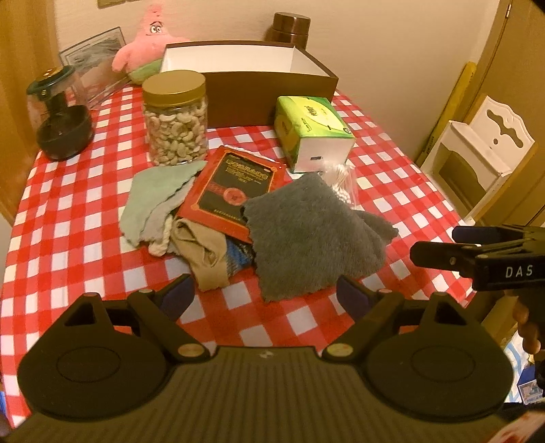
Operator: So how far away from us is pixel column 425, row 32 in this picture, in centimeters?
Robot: 78.5 cm
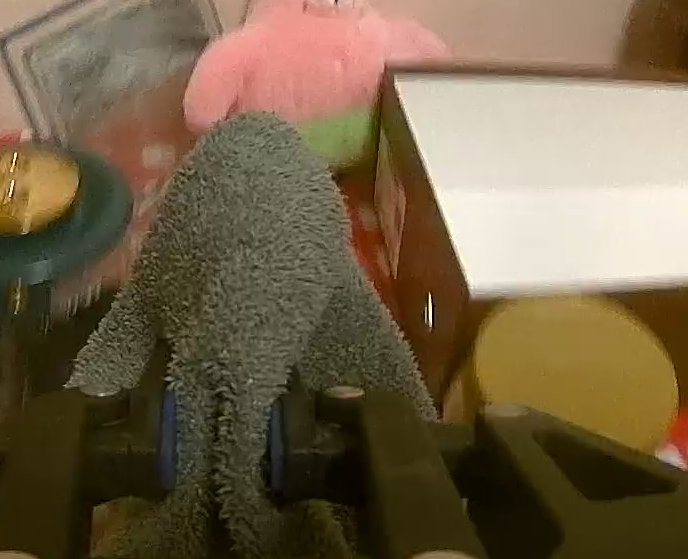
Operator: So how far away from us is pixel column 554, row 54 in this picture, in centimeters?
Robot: 72.1 cm
